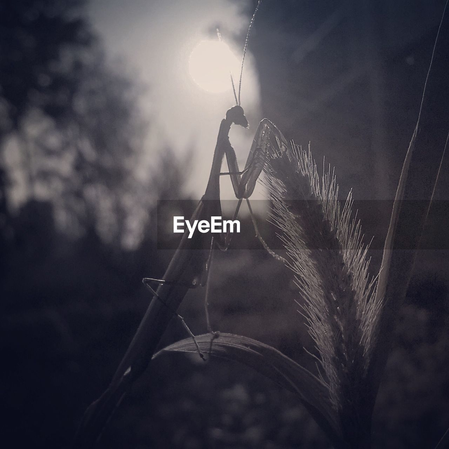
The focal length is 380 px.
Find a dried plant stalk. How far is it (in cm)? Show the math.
Position in the image: (328, 280)
Endpoints: (294, 145), (368, 434)
Span in pixels = sqrt((368 - 294)^2 + (434 - 145)^2) = 298 px
Physical span: about 6.6 cm
Depth = focal length * physical span / span in pixels = 380 * 6.6 / 298 = 8.4 cm
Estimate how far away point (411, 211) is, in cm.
8.1
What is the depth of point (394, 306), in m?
0.083
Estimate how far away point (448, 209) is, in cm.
10.8
